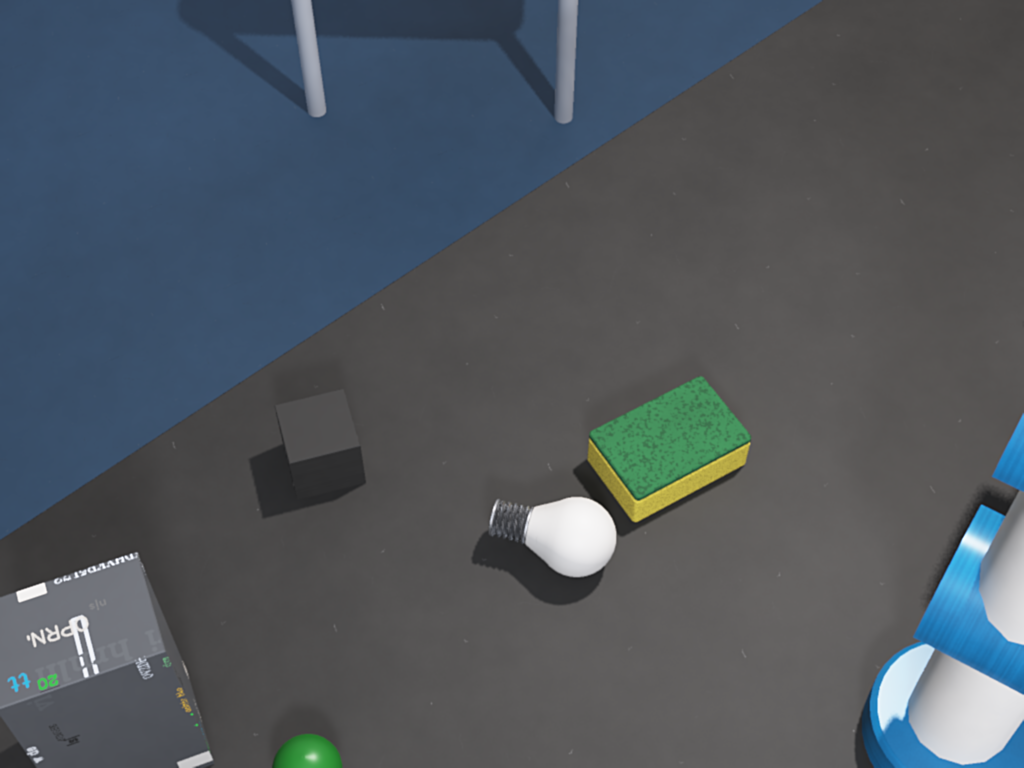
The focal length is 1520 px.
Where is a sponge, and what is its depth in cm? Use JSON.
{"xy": [668, 448], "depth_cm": 103.9}
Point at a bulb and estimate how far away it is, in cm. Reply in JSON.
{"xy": [560, 533], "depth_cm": 98.6}
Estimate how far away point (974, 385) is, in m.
1.112
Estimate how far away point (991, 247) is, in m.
1.187
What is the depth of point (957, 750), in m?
0.898
